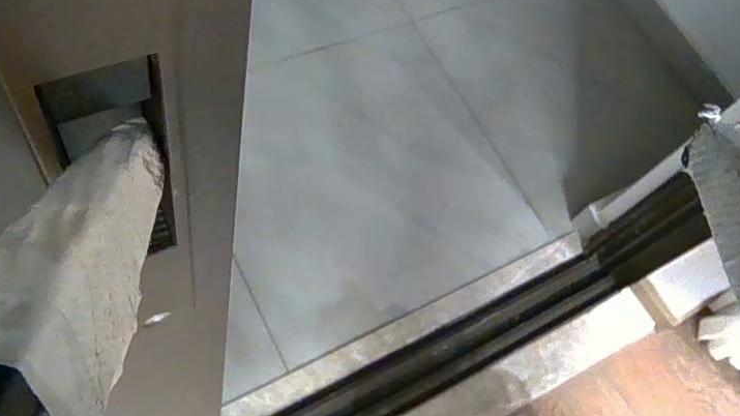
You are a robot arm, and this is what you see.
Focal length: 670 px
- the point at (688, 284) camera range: 118.2 centimetres
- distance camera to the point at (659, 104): 154.1 centimetres
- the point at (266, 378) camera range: 114.2 centimetres
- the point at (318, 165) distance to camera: 130.4 centimetres
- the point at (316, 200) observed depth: 127.4 centimetres
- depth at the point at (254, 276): 119.5 centimetres
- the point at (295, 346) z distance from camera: 116.9 centimetres
